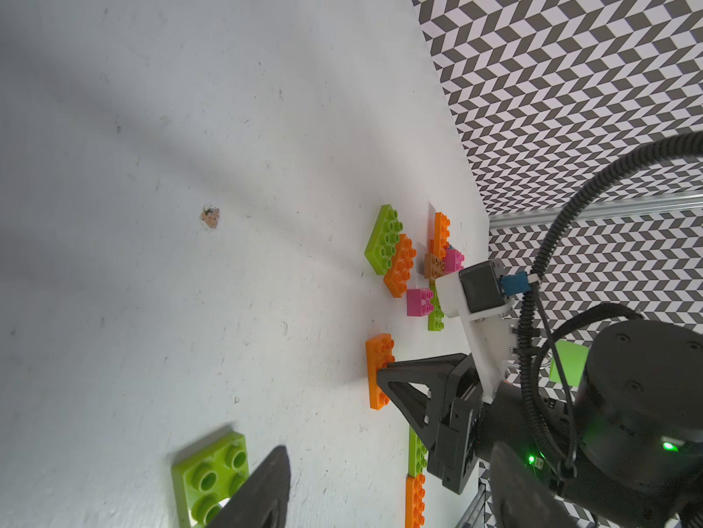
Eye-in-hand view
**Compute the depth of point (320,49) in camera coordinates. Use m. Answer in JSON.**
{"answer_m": 0.245}

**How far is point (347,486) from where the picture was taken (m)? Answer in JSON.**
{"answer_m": 0.248}

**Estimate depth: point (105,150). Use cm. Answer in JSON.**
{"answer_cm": 13.0}

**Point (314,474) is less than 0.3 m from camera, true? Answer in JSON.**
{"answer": true}

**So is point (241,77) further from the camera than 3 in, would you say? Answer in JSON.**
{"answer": true}

